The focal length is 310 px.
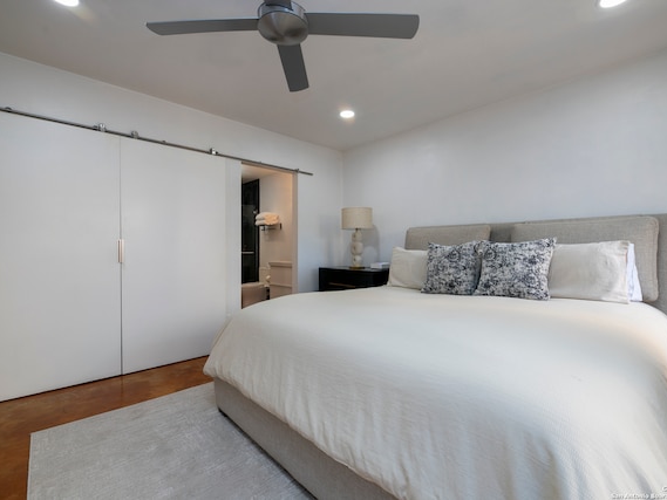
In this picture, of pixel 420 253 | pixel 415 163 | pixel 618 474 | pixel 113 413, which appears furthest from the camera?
pixel 415 163

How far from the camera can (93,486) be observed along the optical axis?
4.69 ft

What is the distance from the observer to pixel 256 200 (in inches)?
235

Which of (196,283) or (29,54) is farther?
(196,283)

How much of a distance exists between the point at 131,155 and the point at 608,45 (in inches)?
148

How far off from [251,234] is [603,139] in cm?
527

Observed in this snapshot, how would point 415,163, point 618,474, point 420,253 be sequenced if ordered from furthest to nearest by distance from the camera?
point 415,163 > point 420,253 > point 618,474

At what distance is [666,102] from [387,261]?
274 cm

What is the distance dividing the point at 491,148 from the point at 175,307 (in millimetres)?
3429

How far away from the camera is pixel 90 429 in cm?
190

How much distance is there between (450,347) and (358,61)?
2.14 meters

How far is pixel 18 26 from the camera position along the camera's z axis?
2.00 metres

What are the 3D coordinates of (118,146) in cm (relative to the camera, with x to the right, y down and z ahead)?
(-186, -89, 273)

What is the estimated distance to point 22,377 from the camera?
234 cm

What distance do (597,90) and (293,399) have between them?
3109 mm

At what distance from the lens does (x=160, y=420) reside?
6.51 feet

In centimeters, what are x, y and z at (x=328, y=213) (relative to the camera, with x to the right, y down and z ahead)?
(-7, -51, 442)

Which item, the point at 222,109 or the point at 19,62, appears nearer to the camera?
the point at 19,62

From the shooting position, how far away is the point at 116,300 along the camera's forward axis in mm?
2721

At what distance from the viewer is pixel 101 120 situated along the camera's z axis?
2664 millimetres

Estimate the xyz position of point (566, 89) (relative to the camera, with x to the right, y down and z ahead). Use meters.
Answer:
(1.93, -1.33, 2.57)

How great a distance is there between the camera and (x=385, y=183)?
3982 mm
